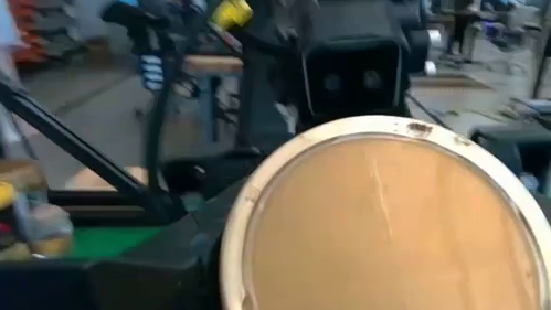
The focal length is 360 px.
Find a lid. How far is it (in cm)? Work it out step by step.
Location: (388, 231)
Edges: (228, 221), (547, 221)
Span in pixels = 547 - 228 = 319 px
Actual span: about 6.4 cm
Depth = focal length * actual span / span in pixels = 360 * 6.4 / 319 = 7.2 cm
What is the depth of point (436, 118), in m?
3.920
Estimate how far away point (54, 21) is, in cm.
397.5
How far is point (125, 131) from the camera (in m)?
3.101
